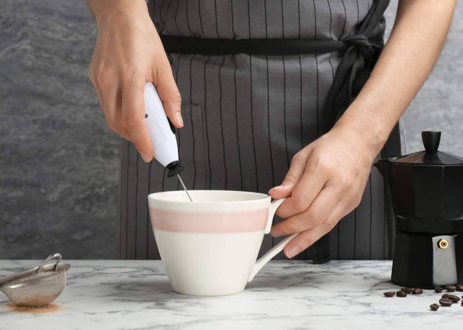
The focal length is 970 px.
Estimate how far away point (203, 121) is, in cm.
127.4
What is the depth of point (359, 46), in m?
1.25
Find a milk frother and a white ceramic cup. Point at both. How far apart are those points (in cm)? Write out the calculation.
Milk frother: pixel (161, 133), depth: about 101.8 cm
White ceramic cup: pixel (213, 237), depth: about 94.2 cm
Gap in the image plane: about 11.8 cm
Depth gap = 101.8 - 94.2 = 7.6 cm
Total distance = sqrt(gap in the image plane^2 + depth gap^2) = sqrt(11.8^2 + 7.6^2) = 14.0 cm
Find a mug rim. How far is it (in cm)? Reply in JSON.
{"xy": [196, 203], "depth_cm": 93.7}
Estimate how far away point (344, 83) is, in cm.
124.8
